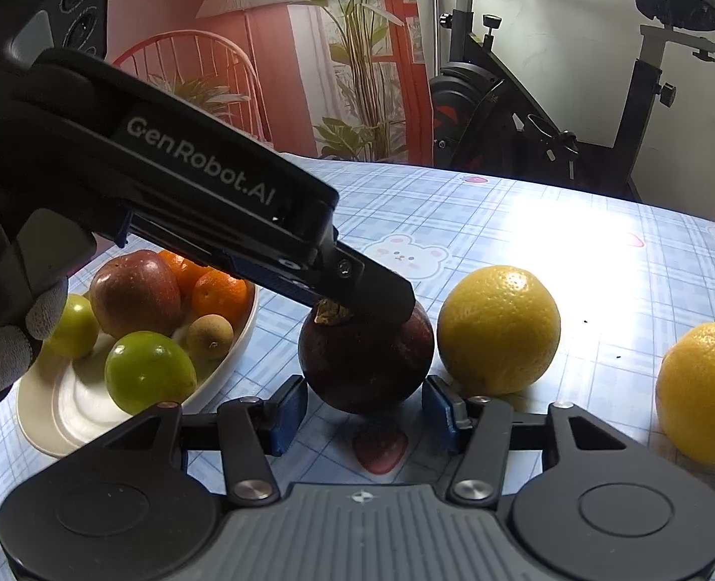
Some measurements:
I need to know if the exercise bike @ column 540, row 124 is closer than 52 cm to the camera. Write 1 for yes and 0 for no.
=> 0
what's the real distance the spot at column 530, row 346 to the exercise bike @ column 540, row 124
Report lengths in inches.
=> Around 29.3 in, point to point.
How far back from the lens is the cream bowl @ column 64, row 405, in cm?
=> About 18.6 cm from the camera.
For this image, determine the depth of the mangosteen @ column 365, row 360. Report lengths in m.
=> Roughly 0.123 m.
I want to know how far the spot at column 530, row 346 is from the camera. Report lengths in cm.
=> 13.3 cm, roughly.
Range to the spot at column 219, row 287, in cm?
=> The spot at column 219, row 287 sits about 21.6 cm away.
